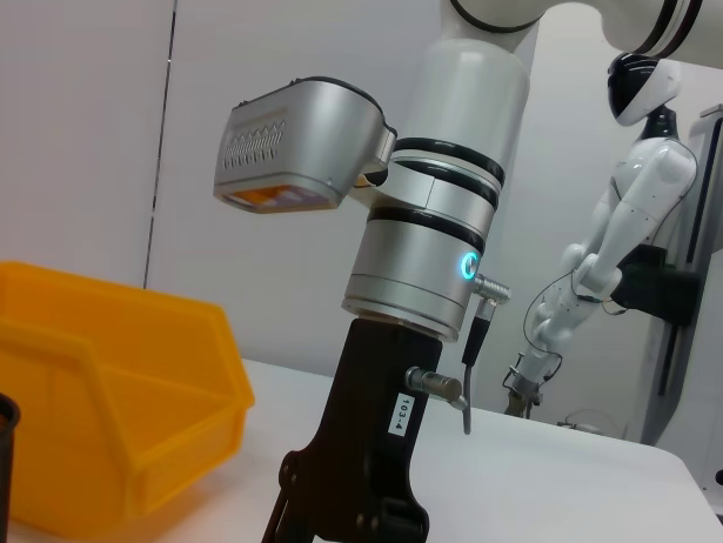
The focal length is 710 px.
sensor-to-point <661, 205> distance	171 cm
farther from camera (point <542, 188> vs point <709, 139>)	point <542, 188>
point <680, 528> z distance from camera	54 cm
